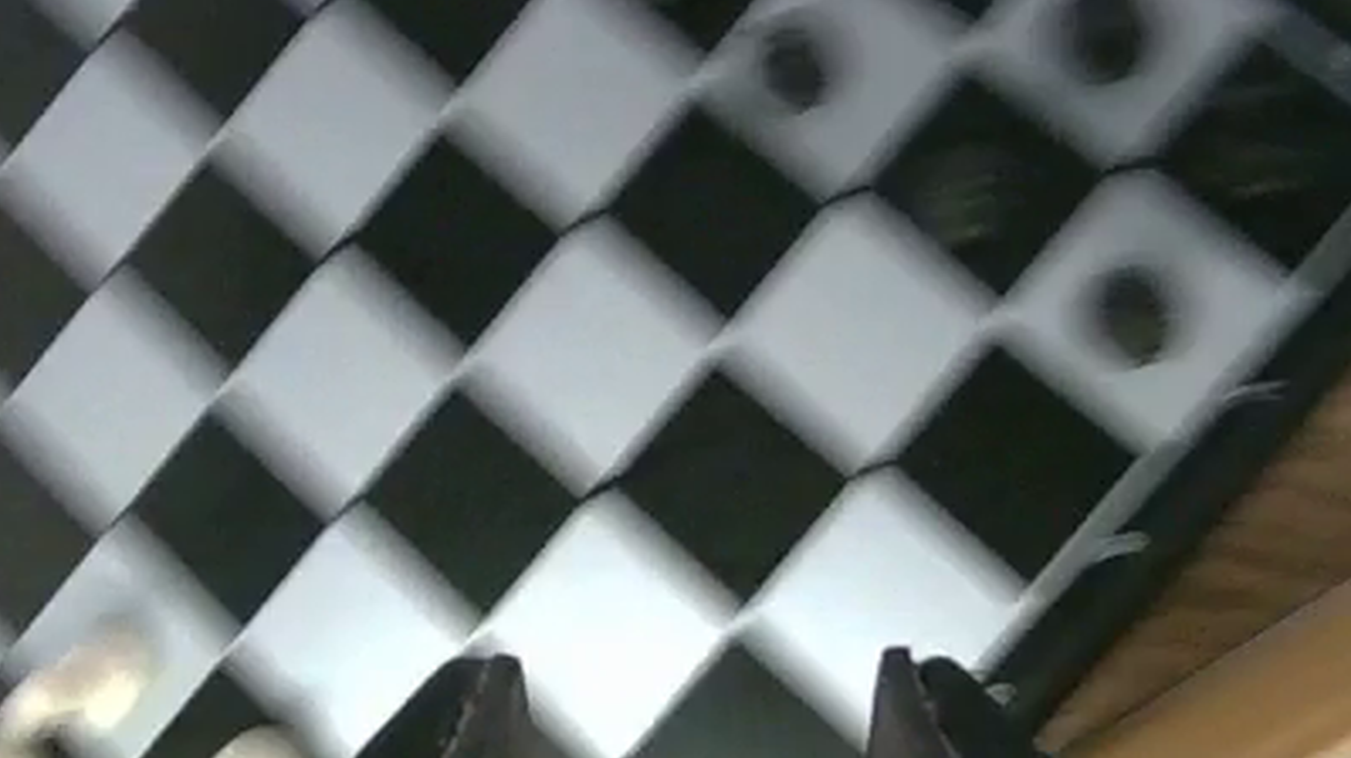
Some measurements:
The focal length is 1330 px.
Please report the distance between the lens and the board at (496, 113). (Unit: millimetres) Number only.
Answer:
230
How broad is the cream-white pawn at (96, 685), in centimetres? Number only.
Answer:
1.5
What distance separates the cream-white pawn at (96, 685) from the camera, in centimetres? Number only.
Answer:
23.3
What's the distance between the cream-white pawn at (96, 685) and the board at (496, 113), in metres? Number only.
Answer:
0.124
